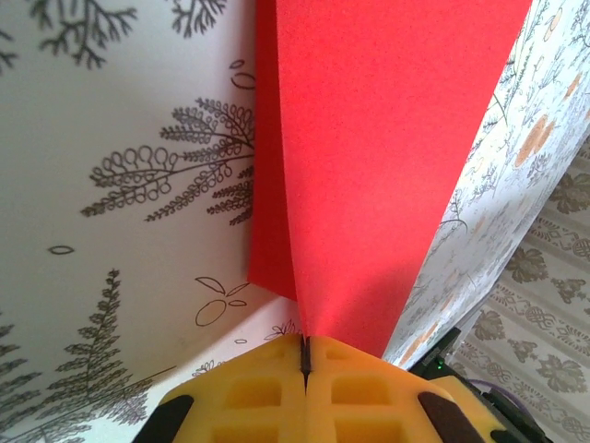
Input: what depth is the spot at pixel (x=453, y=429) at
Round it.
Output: Around 5 cm.
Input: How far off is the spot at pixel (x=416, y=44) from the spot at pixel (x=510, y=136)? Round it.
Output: Around 15 cm.
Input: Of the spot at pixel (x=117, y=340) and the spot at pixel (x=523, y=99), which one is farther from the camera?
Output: The spot at pixel (x=523, y=99).
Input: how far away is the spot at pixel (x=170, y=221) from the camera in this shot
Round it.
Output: Around 6 cm.
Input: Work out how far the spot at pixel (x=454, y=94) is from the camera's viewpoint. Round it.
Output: Around 11 cm.
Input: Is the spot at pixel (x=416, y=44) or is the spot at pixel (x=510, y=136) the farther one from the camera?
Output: The spot at pixel (x=510, y=136).
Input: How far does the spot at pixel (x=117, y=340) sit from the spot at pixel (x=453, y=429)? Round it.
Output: Around 6 cm.
